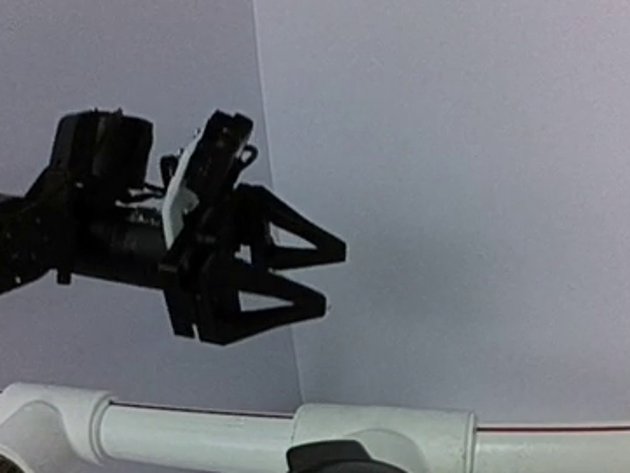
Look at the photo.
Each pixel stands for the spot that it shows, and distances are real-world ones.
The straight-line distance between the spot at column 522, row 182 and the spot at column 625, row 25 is 20.1 centimetres.
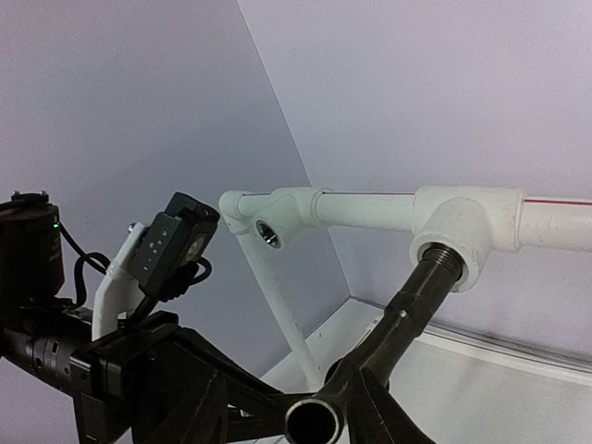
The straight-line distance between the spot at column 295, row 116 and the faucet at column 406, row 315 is 53.7 centimetres.
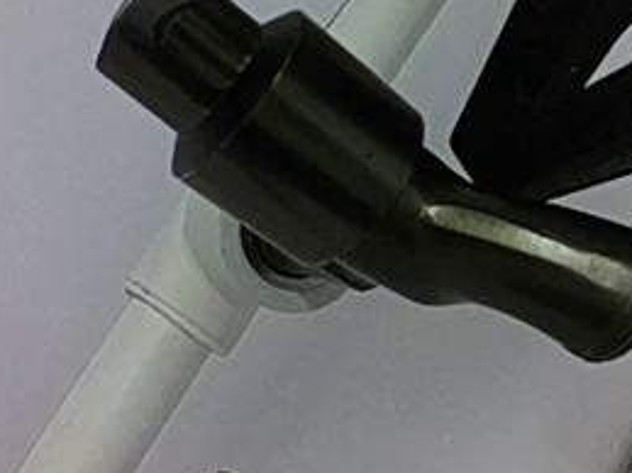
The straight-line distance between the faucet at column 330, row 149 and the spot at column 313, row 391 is 40.3 centimetres.
